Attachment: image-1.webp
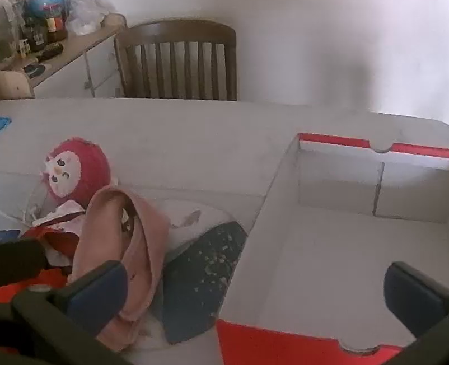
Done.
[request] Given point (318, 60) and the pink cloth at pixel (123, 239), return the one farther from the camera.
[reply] Point (318, 60).
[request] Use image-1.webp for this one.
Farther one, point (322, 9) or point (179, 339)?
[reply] Point (322, 9).
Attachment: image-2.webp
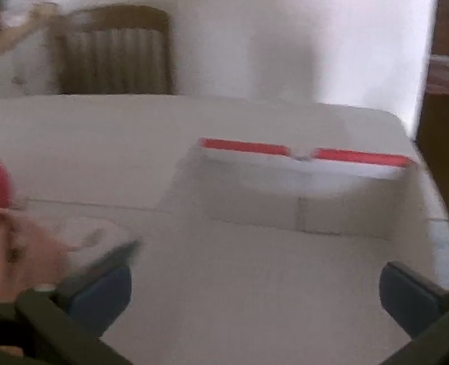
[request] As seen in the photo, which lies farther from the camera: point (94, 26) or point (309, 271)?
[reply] Point (94, 26).
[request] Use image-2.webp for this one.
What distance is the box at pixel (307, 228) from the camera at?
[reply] 0.442m.
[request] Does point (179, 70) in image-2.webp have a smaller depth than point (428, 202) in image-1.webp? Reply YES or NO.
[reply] NO.
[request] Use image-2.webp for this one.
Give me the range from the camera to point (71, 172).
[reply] 0.569m.
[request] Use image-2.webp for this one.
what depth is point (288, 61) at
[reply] 1.337m.
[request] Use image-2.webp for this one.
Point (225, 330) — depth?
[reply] 0.356m.
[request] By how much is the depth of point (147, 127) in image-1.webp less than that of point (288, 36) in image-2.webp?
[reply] 0.517m.
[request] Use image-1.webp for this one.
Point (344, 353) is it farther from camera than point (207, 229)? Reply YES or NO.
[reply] NO.
